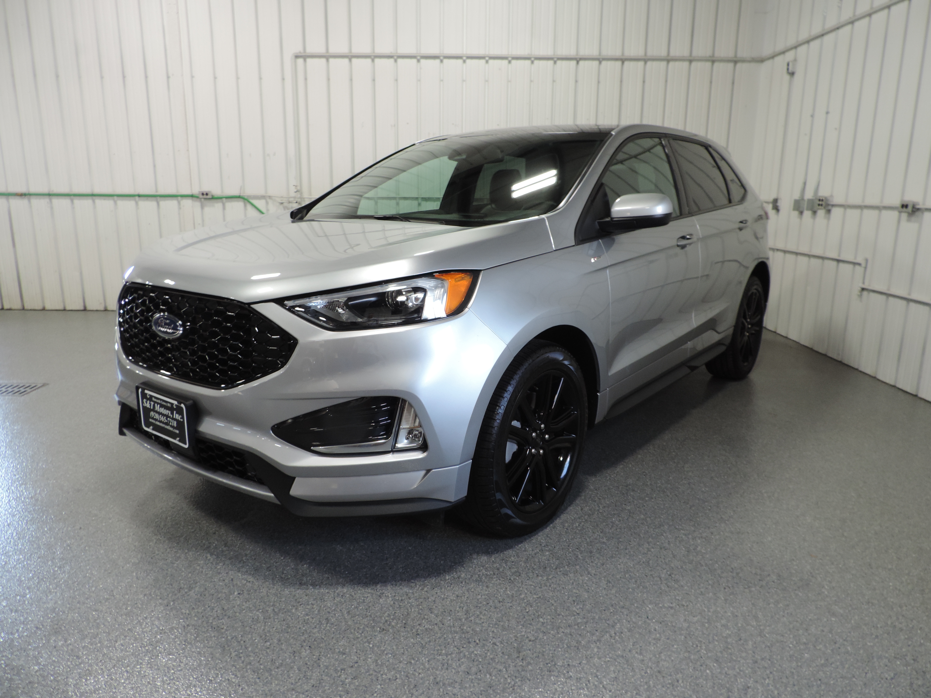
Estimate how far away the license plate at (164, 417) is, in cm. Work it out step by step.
Edges: (138, 386), (188, 448)
Real span ≈ 27.2 cm
Span in pixels = √((188 − 138)² + (448 − 386)²) = 80 px
Focal length ≈ 640 px
Depth = focal length × real span ÷ span in pixels = 640 × 27.2 ÷ 80 = 217.6 cm
